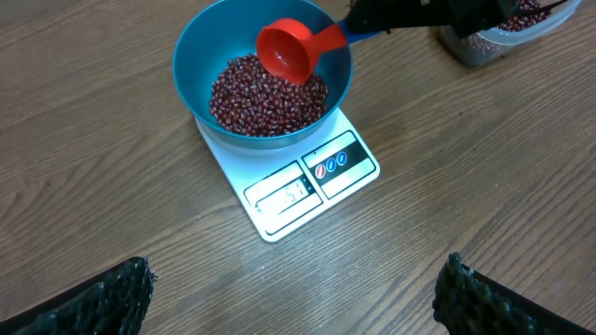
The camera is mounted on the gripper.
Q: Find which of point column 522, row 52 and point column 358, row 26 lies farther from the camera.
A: point column 522, row 52
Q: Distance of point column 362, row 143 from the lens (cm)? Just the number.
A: 34.7
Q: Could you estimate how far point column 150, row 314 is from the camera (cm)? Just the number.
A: 29.4
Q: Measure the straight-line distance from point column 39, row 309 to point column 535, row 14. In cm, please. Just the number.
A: 56.0
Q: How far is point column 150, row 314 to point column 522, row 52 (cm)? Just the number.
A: 57.8
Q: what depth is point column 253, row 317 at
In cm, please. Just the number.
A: 29.7
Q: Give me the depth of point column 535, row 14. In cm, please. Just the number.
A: 40.5
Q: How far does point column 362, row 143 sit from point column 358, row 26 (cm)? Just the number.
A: 13.8
